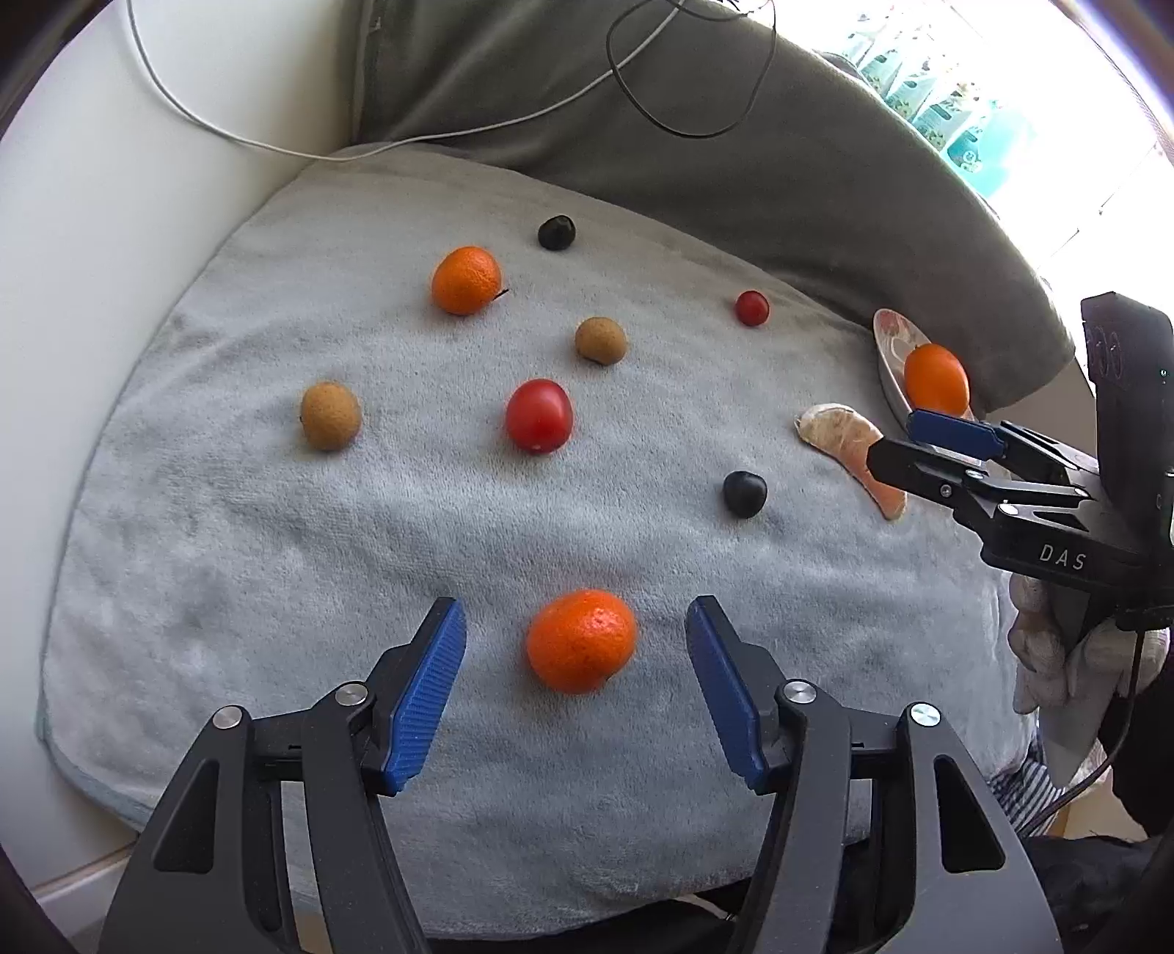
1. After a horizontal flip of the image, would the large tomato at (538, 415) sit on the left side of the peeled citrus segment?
no
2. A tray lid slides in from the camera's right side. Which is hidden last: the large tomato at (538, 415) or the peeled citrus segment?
the large tomato
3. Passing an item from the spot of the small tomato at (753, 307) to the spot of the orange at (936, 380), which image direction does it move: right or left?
right
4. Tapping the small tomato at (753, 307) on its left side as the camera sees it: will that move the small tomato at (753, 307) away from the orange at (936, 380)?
no
